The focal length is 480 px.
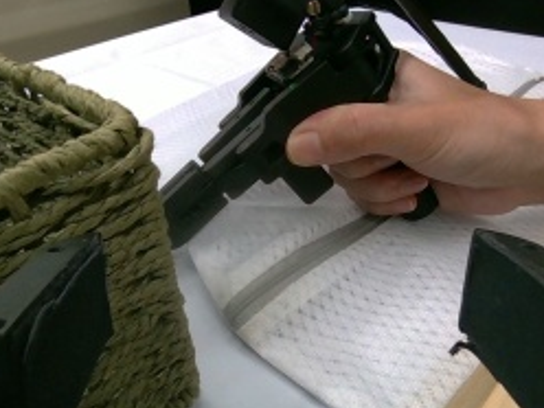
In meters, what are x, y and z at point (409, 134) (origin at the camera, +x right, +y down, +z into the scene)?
(0.057, -0.029, 0.205)

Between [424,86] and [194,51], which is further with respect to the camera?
[194,51]

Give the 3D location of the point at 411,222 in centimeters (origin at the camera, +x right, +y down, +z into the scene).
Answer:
(7.8, 1.1, 27.2)

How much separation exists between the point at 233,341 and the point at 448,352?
93 mm

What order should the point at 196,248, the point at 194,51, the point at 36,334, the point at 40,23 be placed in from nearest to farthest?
the point at 36,334 → the point at 196,248 → the point at 194,51 → the point at 40,23

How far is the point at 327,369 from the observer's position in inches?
7.86

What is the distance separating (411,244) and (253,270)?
86mm

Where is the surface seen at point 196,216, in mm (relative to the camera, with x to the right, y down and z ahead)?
(-36, 6, 223)

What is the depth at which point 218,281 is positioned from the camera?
240 mm

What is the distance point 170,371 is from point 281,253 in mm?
107

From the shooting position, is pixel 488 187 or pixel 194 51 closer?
pixel 488 187

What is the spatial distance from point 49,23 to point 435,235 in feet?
5.327

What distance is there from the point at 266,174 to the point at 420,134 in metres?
0.068

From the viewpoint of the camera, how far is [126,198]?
0.377ft

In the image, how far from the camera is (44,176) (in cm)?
9.5

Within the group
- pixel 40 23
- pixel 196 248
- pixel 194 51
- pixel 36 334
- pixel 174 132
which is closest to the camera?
pixel 36 334

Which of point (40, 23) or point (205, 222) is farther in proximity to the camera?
point (40, 23)

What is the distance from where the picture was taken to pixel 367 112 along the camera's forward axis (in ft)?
0.660

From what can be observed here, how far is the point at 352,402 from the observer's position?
0.615ft

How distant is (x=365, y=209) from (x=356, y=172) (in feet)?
0.118

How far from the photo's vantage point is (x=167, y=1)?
1.821 m

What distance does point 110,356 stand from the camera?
135 millimetres

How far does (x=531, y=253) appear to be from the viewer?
86 millimetres
